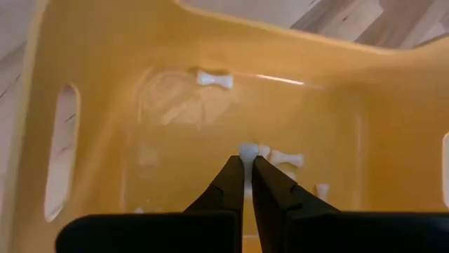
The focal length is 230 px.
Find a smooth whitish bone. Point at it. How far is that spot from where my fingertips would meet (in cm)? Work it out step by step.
Where the fingertips would meet: at (250, 165), depth ≈ 10.9 cm
Smooth whitish bone: at (206, 79), depth ≈ 14.9 cm
Forward = object depth - fingertip depth = 14.9 - 10.9 = 4.0 cm
Right of the fingertips ≈ -2.5 cm
Down from the fingertips ≈ -4.9 cm
Straight-line distance = sqrt(forward^2 + right^2 + down^2) = sqrt(4.0^2 + (-2.5)^2 + (-4.9)^2) = 6.8 cm
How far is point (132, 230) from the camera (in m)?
0.034
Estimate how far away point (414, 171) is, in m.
0.149
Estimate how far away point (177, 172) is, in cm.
14.3
